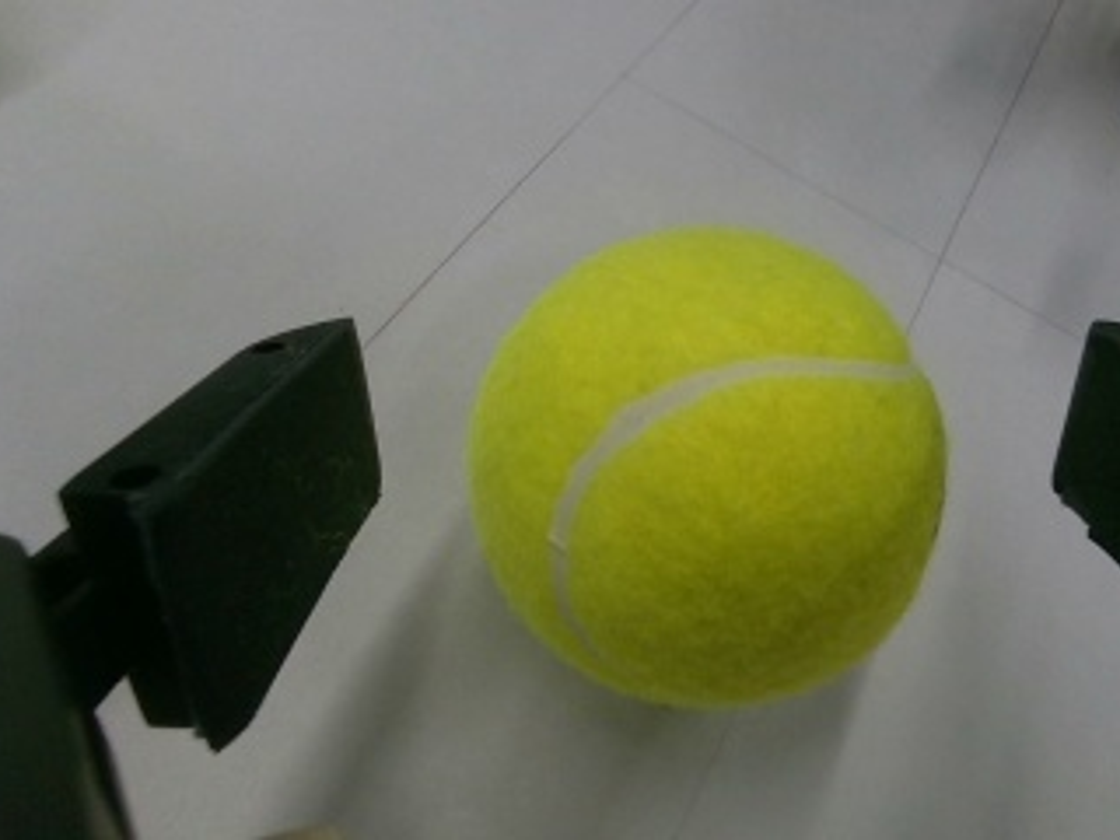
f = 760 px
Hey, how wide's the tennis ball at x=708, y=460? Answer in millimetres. About 59mm.
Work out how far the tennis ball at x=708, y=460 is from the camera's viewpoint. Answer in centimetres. Looks like 8.0cm.
